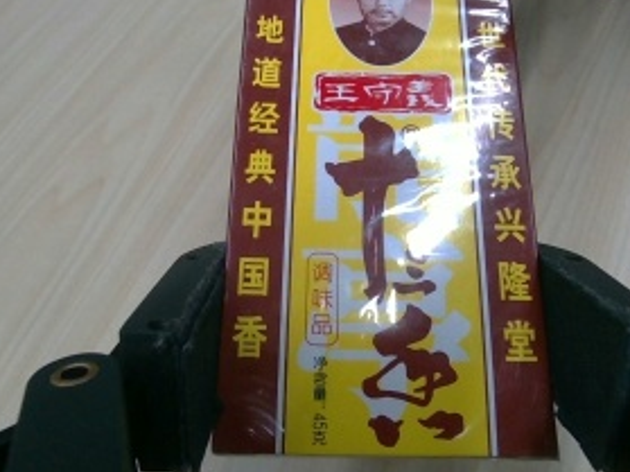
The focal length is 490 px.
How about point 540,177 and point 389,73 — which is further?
point 540,177

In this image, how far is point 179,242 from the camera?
19.5cm

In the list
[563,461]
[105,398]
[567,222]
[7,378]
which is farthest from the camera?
[7,378]

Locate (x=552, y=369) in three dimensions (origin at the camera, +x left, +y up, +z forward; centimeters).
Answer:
(-3.8, -2.1, 7.6)

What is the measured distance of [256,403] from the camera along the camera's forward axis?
0.244 feet

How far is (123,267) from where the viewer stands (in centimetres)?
19.5

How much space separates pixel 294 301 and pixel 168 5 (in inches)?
10.22

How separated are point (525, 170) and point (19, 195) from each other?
22.7cm

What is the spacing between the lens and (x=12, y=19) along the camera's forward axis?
12.35 inches

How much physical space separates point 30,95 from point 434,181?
261 mm

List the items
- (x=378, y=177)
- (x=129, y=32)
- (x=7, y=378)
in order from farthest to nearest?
(x=129, y=32), (x=7, y=378), (x=378, y=177)

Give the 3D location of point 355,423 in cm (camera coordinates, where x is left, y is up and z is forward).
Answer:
(-0.6, -2.8, 7.3)

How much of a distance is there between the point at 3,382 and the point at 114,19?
0.679 ft

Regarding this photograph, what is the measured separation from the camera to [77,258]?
0.668ft

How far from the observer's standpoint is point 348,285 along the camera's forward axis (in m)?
0.078

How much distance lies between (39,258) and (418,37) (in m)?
0.184

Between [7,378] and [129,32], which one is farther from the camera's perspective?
[129,32]

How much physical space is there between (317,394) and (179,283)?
0.091 ft

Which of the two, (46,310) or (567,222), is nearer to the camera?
(567,222)

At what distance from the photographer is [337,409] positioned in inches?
2.89

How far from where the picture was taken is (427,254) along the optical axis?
8.0cm

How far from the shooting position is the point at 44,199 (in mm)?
225

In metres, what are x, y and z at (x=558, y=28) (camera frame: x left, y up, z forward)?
(-0.104, 0.088, 0.205)
